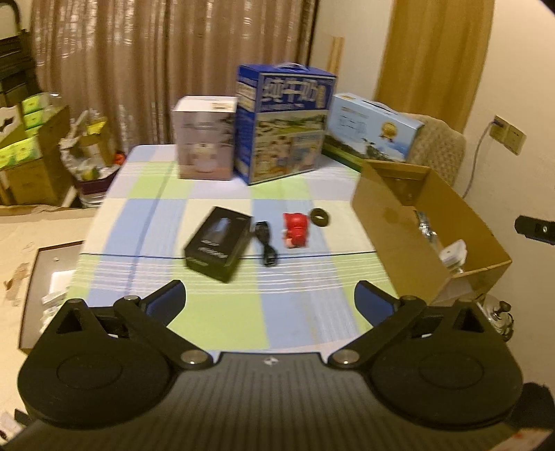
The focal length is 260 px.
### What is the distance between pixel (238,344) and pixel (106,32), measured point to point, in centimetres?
~169.7 centimeters.

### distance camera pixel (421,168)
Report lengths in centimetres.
~55.6 centimeters.

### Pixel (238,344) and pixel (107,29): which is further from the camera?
Pixel (107,29).

